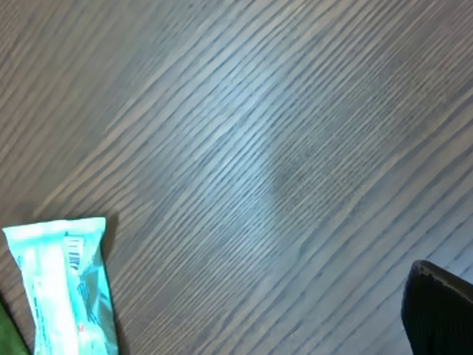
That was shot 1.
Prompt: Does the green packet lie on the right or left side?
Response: Left

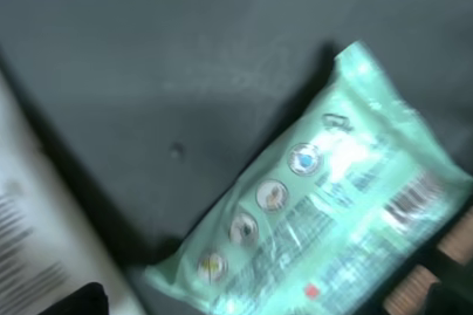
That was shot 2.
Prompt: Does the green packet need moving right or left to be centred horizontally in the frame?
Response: Left

